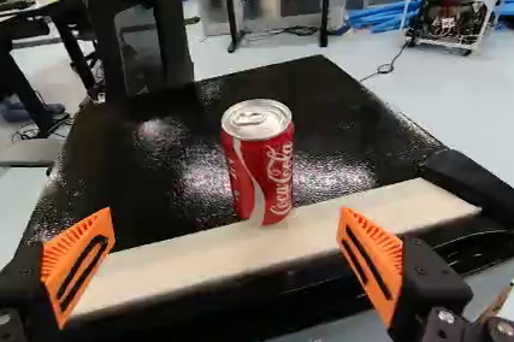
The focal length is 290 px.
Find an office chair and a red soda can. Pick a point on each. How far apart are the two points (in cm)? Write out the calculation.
Office chair: at (141, 19), depth: about 66.7 cm
Red soda can: at (258, 161), depth: about 21.7 cm
Offset in the image plane: about 38.0 cm
Depth offset = 66.7 - 21.7 = 45.0 cm
Total distance = sqrt(offset in the image plane^2 + depth offset^2) = sqrt(38.0^2 + 45.0^2) = 58.9 cm
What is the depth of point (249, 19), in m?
3.06
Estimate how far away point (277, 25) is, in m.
3.01
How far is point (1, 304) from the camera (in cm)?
10.5
